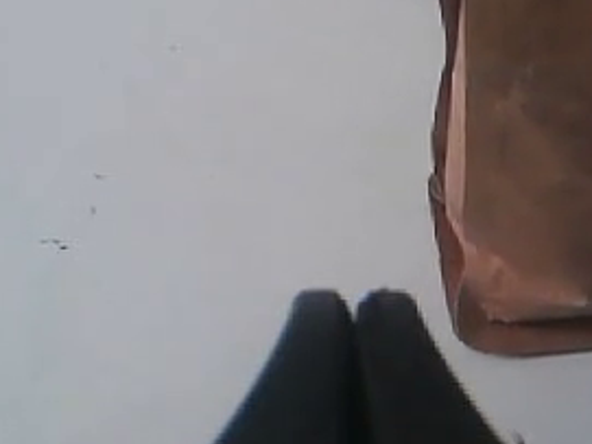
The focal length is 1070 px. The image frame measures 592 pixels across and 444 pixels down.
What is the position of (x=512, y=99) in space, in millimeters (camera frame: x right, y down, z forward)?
(44, -25, 216)

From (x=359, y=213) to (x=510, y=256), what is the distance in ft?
0.232

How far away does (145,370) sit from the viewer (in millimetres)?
282

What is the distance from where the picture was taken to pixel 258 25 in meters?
0.383

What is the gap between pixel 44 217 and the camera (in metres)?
0.322

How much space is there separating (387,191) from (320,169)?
23 millimetres

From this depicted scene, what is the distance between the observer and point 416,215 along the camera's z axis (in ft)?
1.027

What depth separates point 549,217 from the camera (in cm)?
23.9

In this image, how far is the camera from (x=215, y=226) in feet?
1.036

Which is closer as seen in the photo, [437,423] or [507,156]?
[437,423]

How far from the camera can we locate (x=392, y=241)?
0.307 m

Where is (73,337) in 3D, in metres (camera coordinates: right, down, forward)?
(-0.058, 0.030, 0.291)

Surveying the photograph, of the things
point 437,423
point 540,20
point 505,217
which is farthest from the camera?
point 505,217

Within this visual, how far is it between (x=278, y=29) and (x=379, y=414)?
0.989 feet

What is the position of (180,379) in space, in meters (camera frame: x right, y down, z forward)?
(-0.029, 0.039, 0.280)

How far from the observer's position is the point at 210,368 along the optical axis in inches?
11.08

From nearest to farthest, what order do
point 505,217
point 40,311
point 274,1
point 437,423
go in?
point 437,423
point 505,217
point 40,311
point 274,1

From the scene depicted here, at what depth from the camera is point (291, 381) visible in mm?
97

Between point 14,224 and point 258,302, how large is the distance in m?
0.080

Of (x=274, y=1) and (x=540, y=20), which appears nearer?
(x=540, y=20)

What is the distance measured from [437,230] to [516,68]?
0.100 meters

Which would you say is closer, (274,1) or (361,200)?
(361,200)

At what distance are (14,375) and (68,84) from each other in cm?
11.8
